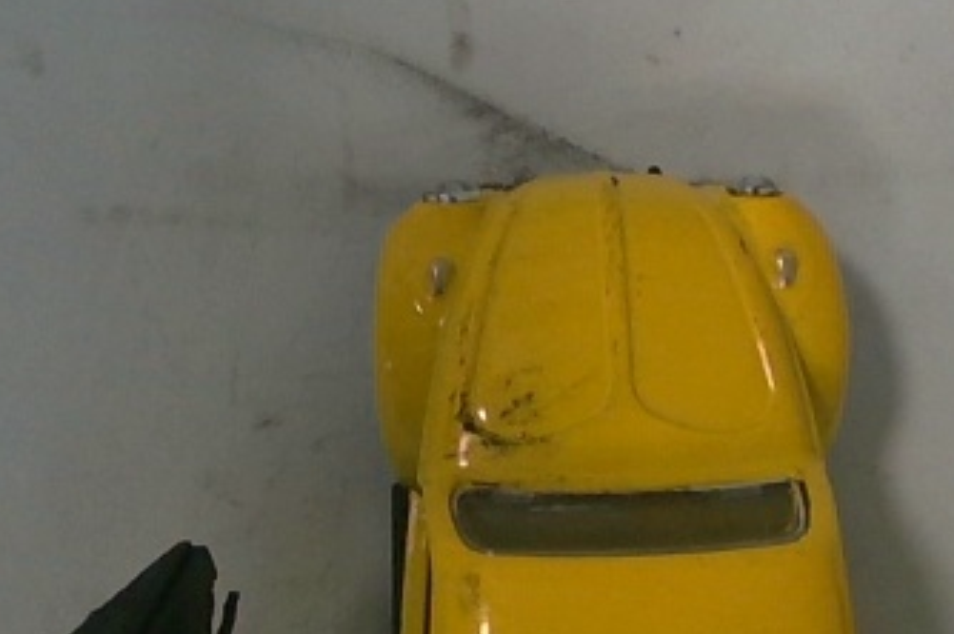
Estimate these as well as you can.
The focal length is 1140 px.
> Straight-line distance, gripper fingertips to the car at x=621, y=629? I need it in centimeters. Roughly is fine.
1 centimeter.
